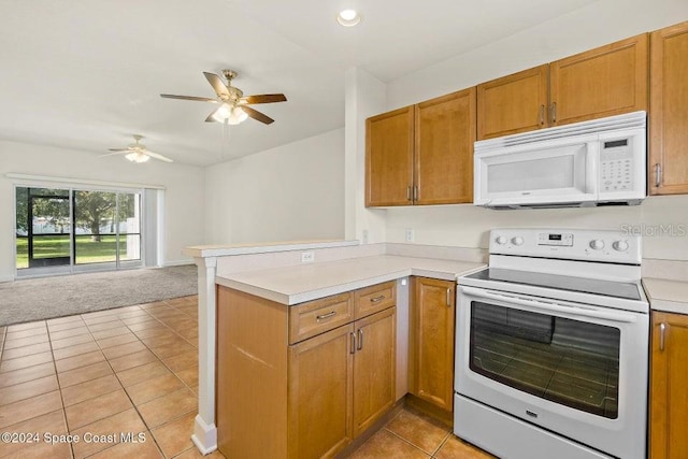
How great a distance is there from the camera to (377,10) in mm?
2023

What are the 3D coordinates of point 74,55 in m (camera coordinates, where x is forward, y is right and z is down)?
(2.69, -2.40, -1.55)

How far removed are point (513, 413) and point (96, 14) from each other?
3.69 meters

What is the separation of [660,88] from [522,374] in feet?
5.13

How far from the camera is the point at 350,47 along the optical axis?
8.05 feet

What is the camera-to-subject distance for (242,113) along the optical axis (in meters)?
3.23

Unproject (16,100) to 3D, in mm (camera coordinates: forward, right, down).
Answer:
(3672, -3980, -1568)

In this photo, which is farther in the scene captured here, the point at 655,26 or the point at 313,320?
the point at 655,26

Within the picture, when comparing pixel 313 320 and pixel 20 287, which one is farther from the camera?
pixel 20 287

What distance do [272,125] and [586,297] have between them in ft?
14.7

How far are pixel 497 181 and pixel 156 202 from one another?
25.7 ft

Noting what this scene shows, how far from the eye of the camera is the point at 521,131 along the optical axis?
1872 mm

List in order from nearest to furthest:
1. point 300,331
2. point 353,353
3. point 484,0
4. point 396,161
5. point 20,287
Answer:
point 300,331 → point 353,353 → point 484,0 → point 396,161 → point 20,287

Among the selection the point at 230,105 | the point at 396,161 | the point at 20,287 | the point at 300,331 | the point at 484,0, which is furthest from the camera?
the point at 20,287

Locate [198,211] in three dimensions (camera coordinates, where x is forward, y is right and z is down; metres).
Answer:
(8.00, -3.86, -0.48)

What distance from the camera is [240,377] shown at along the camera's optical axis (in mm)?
1487

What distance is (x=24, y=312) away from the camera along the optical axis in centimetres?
380

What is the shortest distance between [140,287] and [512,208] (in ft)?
19.0

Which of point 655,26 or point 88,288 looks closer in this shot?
point 655,26

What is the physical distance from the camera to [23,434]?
173cm

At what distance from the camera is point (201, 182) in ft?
26.4

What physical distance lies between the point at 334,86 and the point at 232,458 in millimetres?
3325

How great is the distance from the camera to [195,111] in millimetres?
4086
